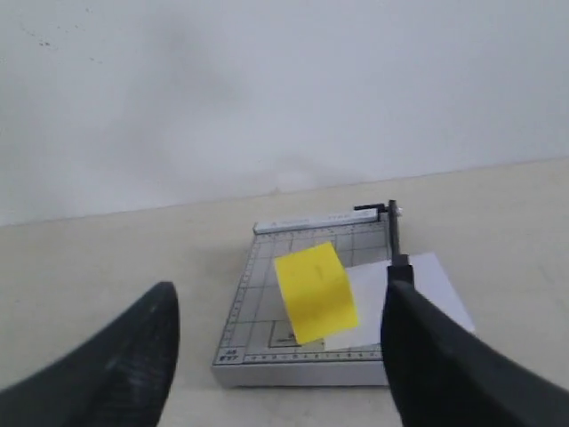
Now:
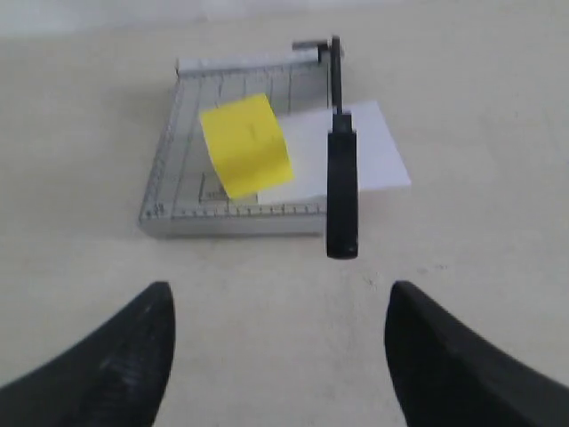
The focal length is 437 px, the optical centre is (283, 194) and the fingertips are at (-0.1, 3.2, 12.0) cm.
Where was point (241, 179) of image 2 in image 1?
[309, 320]
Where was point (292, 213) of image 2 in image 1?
[358, 359]
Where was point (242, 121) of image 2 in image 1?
[310, 263]
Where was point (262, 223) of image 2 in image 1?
[329, 369]
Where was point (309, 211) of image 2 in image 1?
[375, 357]
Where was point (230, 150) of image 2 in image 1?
[300, 289]
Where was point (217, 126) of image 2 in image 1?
[289, 268]
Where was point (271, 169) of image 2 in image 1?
[337, 311]
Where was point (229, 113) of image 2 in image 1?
[299, 257]
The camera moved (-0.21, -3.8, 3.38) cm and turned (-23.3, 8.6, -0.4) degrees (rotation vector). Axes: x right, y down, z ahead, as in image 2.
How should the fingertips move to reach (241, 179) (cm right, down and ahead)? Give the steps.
Match in image 1: (309, 320)
Lens distortion: small
Corrected for the turn = (309, 320) rotated by (23.3, -8.6, 0.4) degrees = (242, 138)
Shift in y = 138 - 179 = -41 px
Pixels from centre = 138 - 194 = -56 px
Depth = (focal length · move down - pixels from centre · move ahead) / shift = (437 · (-3.8) - (-56) · 3.38) / (-41) = (-1660.6 - (-189.28)) / (-41) = -1471.32 / (-41) = 35.9 cm
Right of the camera = (x - centre x) · depth / focal length = (241 - 283) · 35.9 / 437 = -3.5 cm
Down from the camera = (y - centre y) · depth / focal length = (179 - 194) · 35.9 / 437 = -1.2 cm
Offset = (right, down, depth) - fingertips = (-3.5, -1.2, 35.9) - (-0.1, 3.2, 12.0) = (-3.4, -4.4, 23.9) cm
Would the fingertips close on that exact spot? no
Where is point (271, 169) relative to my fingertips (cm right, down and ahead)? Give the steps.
Match in image 1: (337, 311)
Lens distortion: small
Corrected for the turn = (337, 311) rotated by (23.3, -8.6, 0.4) degrees = (270, 130)
Shift in y = 130 - 169 = -39 px
Pixels from centre = 130 - 194 = -64 px
Depth = (focal length · move down - pixels from centre · move ahead) / shift = (437 · (-3.8) - (-64) · 3.38) / (-39) = (-1660.6 - (-216.32)) / (-39) = -1444.28 / (-39) = 37.0 cm
Right of the camera = (x - centre x) · depth / focal length = (271 - 283) · 37.0 / 437 = -1.0 cm
Down from the camera = (y - centre y) · depth / focal length = (169 - 194) · 37.0 / 437 = -2.1 cm
Offset = (right, down, depth) - fingertips = (-1.0, -2.1, 37.0) - (-0.1, 3.2, 12.0) = (-0.9, -5.3, 25.0) cm
Would the fingertips close on that exact spot? no
